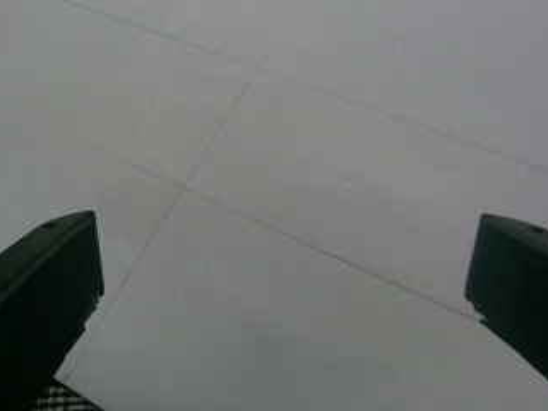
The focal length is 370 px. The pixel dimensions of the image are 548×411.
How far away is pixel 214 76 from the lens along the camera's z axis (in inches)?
9.14

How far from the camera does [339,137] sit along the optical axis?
8.53 inches

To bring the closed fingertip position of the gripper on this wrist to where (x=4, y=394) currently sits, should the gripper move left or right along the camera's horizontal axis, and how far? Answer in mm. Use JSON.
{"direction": "left", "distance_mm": 44}

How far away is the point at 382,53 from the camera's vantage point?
24.1 centimetres

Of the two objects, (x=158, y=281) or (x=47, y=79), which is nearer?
(x=158, y=281)

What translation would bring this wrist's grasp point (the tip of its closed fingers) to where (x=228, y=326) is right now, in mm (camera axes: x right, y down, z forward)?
(-22, 51, 63)

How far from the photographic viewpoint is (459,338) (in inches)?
6.98

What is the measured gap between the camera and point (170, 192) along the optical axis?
0.201m

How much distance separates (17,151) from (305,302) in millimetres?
186

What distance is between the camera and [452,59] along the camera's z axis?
241 millimetres

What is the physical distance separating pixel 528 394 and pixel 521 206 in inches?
3.57

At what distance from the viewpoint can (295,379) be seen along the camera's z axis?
0.551 feet

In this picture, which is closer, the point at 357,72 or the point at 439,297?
the point at 439,297

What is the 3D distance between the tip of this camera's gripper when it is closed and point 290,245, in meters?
0.080

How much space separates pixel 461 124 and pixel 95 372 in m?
0.234

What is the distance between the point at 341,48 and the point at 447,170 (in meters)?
0.102

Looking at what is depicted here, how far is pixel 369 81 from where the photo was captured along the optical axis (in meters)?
0.233

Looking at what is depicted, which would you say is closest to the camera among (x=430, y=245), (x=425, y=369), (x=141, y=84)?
(x=425, y=369)

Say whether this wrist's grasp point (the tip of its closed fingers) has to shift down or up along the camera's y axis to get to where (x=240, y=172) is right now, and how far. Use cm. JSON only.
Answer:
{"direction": "up", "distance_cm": 2.5}

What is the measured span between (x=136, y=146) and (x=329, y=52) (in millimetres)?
135

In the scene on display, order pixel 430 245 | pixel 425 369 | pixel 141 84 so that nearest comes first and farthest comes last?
pixel 425 369, pixel 430 245, pixel 141 84

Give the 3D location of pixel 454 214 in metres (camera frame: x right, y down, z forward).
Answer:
(0.094, 0.005, 0.201)

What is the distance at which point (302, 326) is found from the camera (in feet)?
0.580

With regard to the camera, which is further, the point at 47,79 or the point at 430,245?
the point at 47,79

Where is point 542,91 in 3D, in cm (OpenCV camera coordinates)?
(15.9, -6.8, 23.2)

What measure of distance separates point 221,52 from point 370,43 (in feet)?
0.316

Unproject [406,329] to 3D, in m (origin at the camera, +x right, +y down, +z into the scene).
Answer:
(0.062, 0.058, 0.178)
